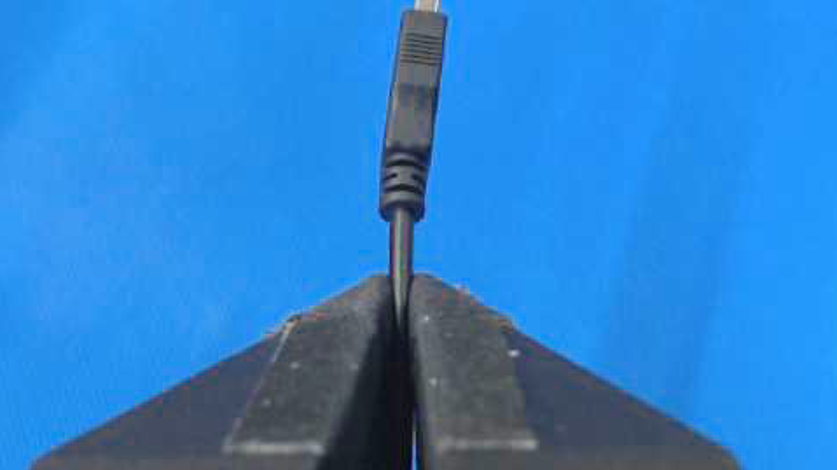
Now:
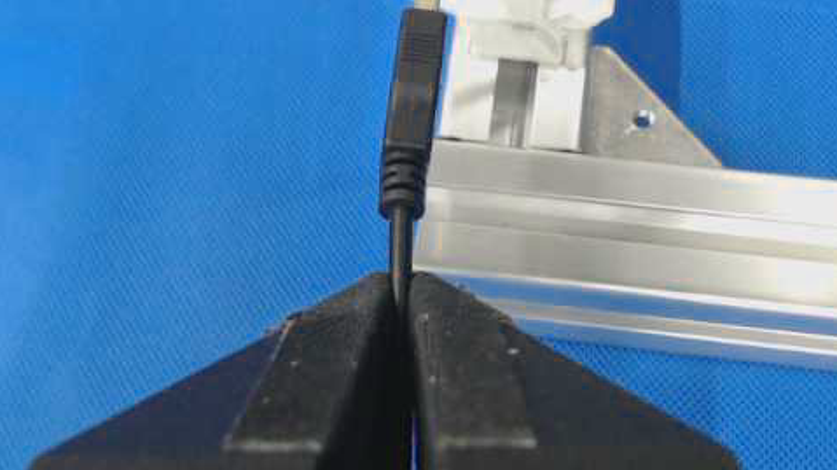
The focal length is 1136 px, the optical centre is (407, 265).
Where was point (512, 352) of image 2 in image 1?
on the gripper
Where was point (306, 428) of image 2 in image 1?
on the gripper
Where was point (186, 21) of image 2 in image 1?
out of view
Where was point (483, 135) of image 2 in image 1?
out of view
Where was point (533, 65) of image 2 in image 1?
out of view
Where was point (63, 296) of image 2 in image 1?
out of view
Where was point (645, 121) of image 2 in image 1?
out of view
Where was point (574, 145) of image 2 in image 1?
out of view
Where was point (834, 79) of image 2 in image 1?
out of view
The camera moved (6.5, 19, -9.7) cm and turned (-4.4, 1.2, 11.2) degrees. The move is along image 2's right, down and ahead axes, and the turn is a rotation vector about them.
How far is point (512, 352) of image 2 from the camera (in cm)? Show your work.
Same point in image 1: it moves with the camera, so can't triangulate
Depth ≈ 11.0 cm
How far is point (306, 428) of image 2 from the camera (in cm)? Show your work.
Same point in image 1: it moves with the camera, so can't triangulate
Depth ≈ 8.6 cm
